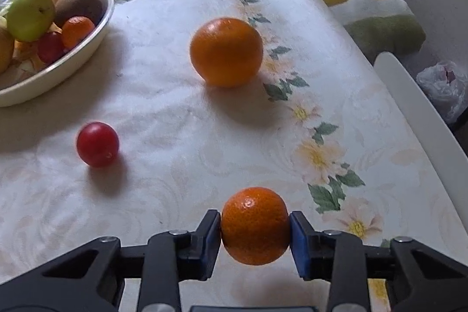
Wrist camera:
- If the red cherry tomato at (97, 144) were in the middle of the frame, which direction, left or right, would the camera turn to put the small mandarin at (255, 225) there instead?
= right
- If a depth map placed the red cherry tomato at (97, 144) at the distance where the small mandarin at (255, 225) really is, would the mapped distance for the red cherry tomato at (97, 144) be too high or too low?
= too low
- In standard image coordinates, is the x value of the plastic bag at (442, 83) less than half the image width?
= no
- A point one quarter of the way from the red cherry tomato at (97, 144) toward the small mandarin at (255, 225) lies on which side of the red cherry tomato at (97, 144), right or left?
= right
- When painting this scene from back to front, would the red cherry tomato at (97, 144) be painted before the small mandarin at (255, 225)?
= yes
